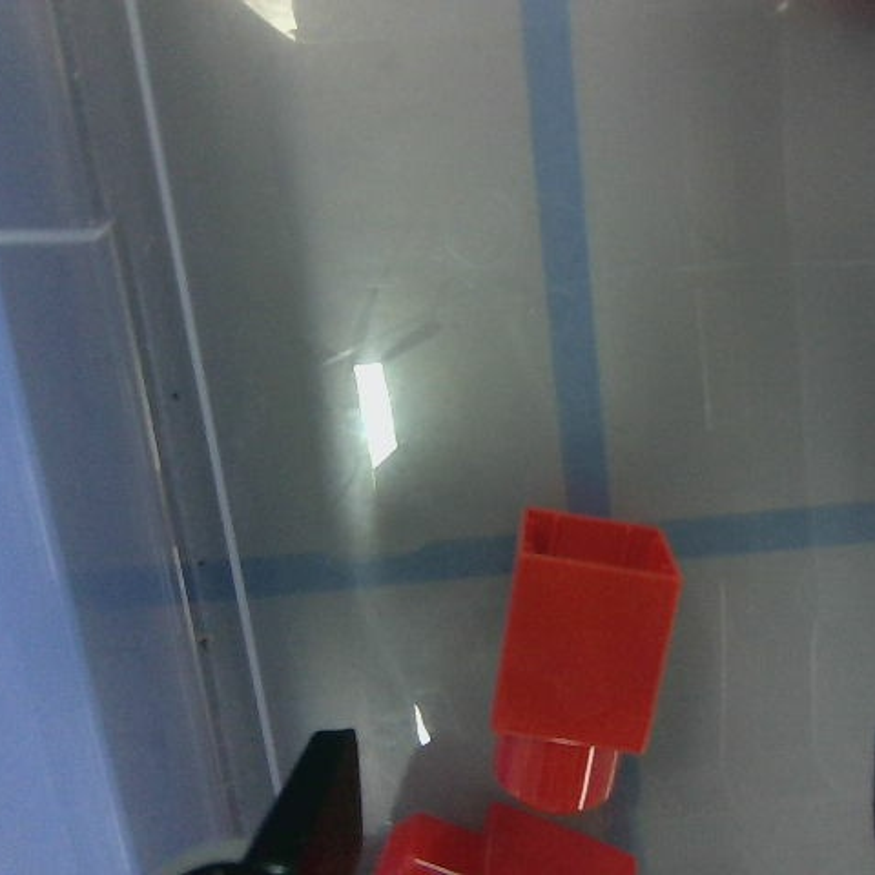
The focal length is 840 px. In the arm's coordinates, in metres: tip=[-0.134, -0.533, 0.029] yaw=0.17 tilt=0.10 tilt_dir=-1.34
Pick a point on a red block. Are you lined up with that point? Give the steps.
Red block: pixel (580, 649)
Going straight down, the gripper lands at: (609, 729)
Gap right in the image ≈ -0.006 m
Gap up in the image ≈ 0.015 m
Image right, in the arm's axes = (cos(yaw), sin(yaw)) = (cos(0.17), sin(0.17)) = (0.986, 0.169)
Image up, in the arm's axes = (-sin(yaw), cos(yaw)) = (-0.169, 0.986)
Move = gap right * image right + gap up * image up = -0.006 * (0.986, 0.169) + 0.015 * (-0.169, 0.986) = (-0.008, 0.014) m
New position = tip + move = (-0.134, -0.533) + (-0.008, 0.014) = (-0.142, -0.519) m
Distance to move = sqrt((-0.008)^2 + 0.014^2) = 0.016 m
Lined up (within 0.02 m)? 0.016 < 0.02, so yes
